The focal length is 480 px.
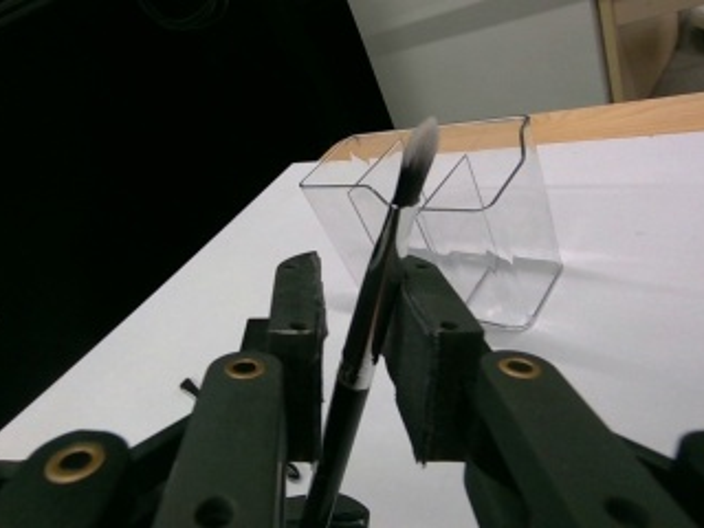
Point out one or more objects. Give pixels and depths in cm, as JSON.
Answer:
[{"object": "organizer", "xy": [485, 221], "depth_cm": 23.1}]

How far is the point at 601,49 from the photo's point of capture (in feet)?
4.27

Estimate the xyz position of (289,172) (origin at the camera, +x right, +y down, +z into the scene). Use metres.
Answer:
(-0.083, -0.119, 0.621)

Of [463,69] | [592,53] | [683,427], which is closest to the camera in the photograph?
[683,427]

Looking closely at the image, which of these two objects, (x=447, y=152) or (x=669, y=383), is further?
(x=447, y=152)

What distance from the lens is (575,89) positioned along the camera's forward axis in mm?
1394

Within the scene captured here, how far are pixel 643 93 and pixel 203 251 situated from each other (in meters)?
1.49

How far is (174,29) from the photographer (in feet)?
3.23

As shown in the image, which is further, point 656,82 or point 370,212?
point 656,82

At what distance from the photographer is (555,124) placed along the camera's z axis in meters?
0.47

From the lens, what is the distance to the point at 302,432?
81 mm

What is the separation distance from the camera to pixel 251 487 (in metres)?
0.05

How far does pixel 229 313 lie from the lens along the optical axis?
0.41m

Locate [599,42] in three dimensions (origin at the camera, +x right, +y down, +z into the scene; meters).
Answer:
(0.639, -0.575, 1.295)

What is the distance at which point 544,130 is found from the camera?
468 millimetres

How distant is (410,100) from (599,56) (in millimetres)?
551

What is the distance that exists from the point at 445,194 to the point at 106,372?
1.121ft

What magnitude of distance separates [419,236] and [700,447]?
0.21 meters
